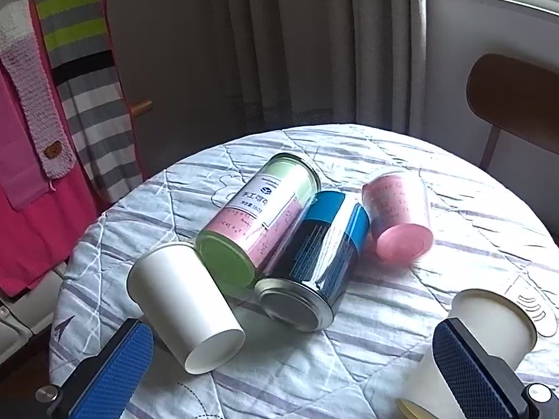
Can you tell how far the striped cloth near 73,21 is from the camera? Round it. Depth: 71cm.
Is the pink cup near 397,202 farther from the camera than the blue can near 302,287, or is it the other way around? That would be the pink cup.
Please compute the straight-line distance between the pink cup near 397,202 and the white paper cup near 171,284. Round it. Estimated: 20cm.
